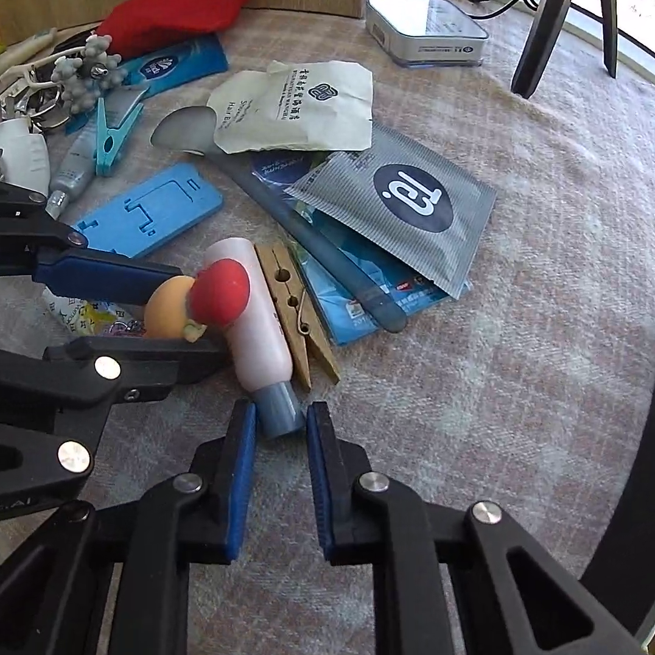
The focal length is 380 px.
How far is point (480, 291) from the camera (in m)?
0.136
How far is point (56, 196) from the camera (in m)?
0.170
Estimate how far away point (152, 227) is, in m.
0.154
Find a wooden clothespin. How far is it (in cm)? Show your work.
Location: (301, 324)
Edges: (278, 319), (314, 308)
Apparent size = sqrt((314 - 278)^2 + (319 - 308)^2) = 38 px
Physical size: about 1.3 cm
Distance from the camera = focal length * physical size / apparent size = 380 * 1.3 / 38 = 13.0 cm
